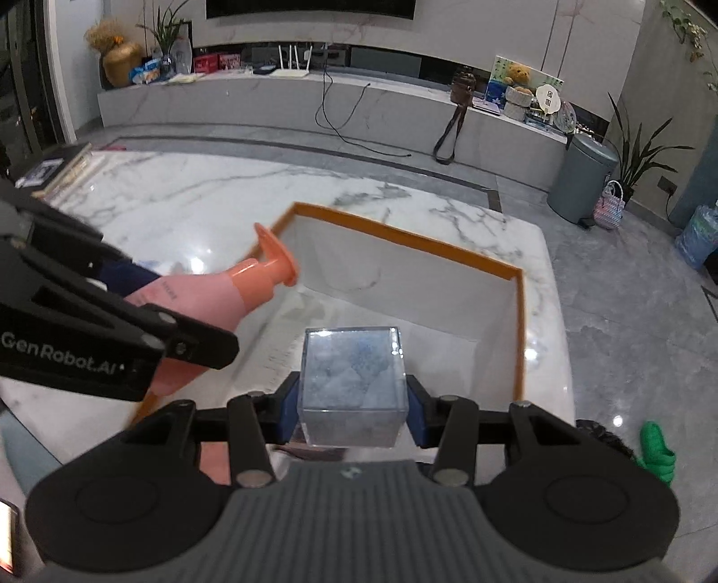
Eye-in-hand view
Operator: Kindly provide the distance between the spot at pixel (573, 271) and the spot at pixel (536, 128). [m]
Robot: 0.781
Operator: How much distance separates the camera from the spot at pixel (632, 302) (m)?
Robot: 1.050
Operator: Pick the farther one: the spot at pixel (120, 78) or the spot at pixel (573, 271).
Robot: spot at pixel (120, 78)
